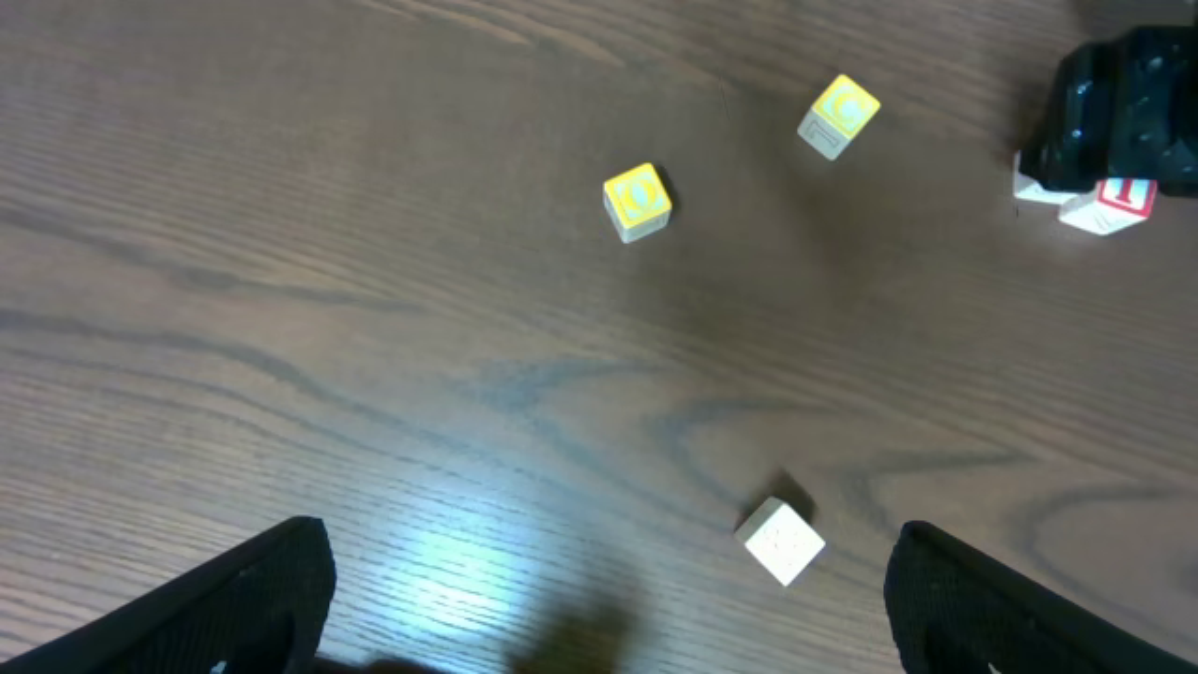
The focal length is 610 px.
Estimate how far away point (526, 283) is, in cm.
36.1
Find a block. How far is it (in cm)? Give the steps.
Position in the image: (775, 534)
Endpoints: (759, 560), (800, 519)
Span in the image = sqrt((800 - 759)^2 + (560 - 519)^2) = 58 px
Real span ≈ 3.0 cm
Depth = focal length * real span / span in the image = 610 * 3.0 / 58 = 31.6 cm
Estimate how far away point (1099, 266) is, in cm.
36.1
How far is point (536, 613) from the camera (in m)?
0.333
